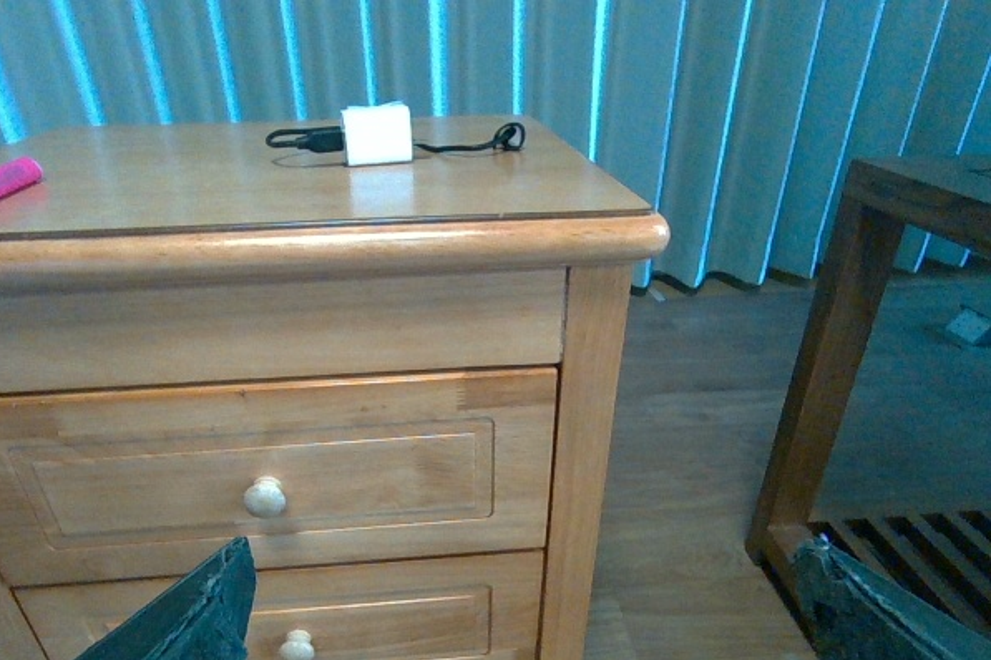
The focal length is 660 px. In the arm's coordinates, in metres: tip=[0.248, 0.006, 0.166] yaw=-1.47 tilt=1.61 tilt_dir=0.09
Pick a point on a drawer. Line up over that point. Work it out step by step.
Drawer: pixel (253, 478)
Spot straight below the gripper: below the picture
Offset right in the picture ≈ -0.144 m
Offset up in the picture ≈ 0.271 m
Picture right, in the arm's axes = (cos(yaw), sin(yaw)) = (cos(-1.47), sin(-1.47)) = (0.101, -0.995)
Picture up, in the arm's axes = (-sin(yaw), cos(yaw)) = (0.995, 0.101)
Move = offset right * picture right + offset up * picture up = -0.144 * (0.101, -0.995) + 0.271 * (0.995, 0.101) = (0.255, 0.171) m
Target = tip + move = (0.248, 0.006) + (0.255, 0.171) = (0.503, 0.177) m
Length of the move = sqrt(0.255^2 + 0.171^2) = 0.307 m
Lined up already (within 0.02 m)? 0.307 >= 0.02, so no
